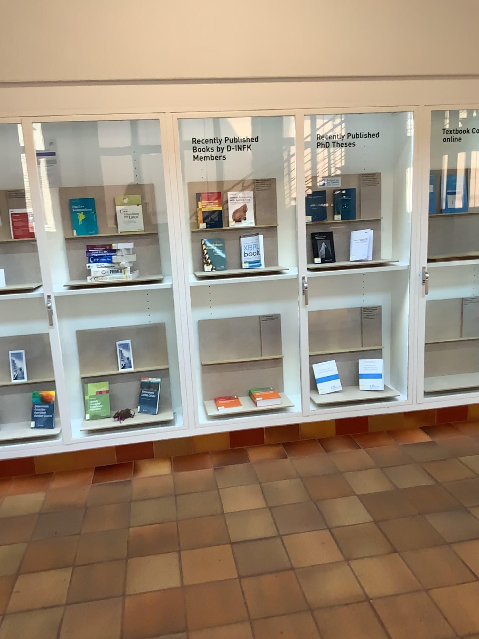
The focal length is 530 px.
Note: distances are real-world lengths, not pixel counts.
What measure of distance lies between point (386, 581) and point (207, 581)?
0.77 m

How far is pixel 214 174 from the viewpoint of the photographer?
3.59 m

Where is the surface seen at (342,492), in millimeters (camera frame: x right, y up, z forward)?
(578, -1003, 2971)

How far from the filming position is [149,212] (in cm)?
349

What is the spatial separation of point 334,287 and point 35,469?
93.2 inches

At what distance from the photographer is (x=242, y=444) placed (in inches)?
141

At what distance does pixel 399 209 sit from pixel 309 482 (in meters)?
1.94

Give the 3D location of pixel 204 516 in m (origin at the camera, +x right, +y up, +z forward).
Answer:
(-0.18, -1.08, 2.81)

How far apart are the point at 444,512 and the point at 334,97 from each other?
243 cm

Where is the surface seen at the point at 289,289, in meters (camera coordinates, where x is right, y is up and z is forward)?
(0.37, 0.17, 3.86)

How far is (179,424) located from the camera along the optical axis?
3570 mm

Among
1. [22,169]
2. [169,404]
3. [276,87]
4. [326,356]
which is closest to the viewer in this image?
[276,87]

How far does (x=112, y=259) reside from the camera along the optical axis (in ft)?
11.6

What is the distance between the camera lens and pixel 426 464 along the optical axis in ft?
10.5

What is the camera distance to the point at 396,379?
156 inches

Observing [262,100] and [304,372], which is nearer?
[262,100]

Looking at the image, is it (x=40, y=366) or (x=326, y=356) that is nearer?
(x=40, y=366)

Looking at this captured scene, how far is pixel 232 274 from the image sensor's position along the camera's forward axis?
11.5 ft

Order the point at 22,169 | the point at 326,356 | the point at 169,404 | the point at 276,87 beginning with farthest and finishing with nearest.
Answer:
the point at 326,356
the point at 169,404
the point at 22,169
the point at 276,87

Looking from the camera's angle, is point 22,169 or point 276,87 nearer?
point 276,87

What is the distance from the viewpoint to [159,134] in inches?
123

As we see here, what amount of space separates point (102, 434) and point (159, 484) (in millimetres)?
579

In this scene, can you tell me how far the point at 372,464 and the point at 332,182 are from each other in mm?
1911
